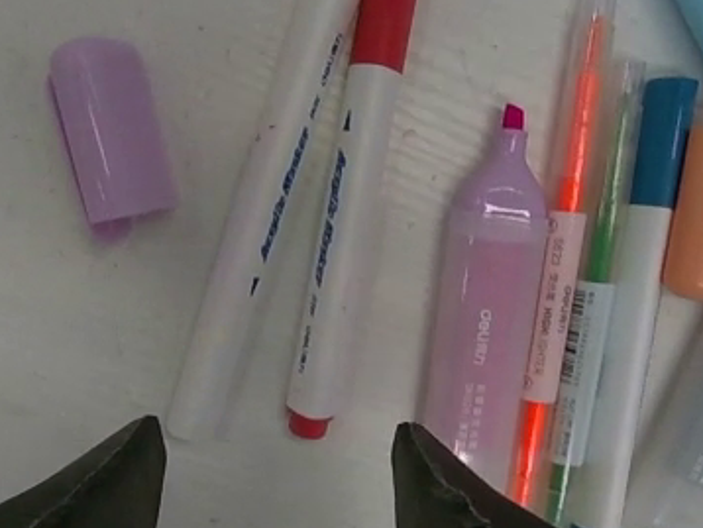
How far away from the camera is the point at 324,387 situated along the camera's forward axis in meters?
0.19

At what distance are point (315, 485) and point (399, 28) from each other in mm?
118

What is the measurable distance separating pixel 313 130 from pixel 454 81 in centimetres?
3.7

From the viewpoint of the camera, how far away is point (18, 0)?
0.18 m

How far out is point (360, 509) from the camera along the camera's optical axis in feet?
0.67

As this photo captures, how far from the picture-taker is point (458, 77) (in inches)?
7.70

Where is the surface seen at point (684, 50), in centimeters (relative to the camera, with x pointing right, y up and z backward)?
(8.0, 5.1, -19.7)

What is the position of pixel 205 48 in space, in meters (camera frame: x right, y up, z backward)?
(-0.035, 0.051, -0.190)

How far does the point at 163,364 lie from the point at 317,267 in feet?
0.16

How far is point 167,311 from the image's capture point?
0.643 ft

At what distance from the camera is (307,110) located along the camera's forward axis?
7.34 inches

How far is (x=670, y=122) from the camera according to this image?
190 millimetres

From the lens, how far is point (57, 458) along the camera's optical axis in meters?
0.20

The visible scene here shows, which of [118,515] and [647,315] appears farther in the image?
[647,315]

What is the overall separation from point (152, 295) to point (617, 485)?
13.1 centimetres

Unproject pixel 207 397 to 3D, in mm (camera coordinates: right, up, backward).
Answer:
(-38, -35, -196)

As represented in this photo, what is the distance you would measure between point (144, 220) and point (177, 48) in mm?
42

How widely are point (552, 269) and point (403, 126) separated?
2.01 inches

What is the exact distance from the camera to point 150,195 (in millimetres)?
178

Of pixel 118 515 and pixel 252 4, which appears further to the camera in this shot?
pixel 252 4
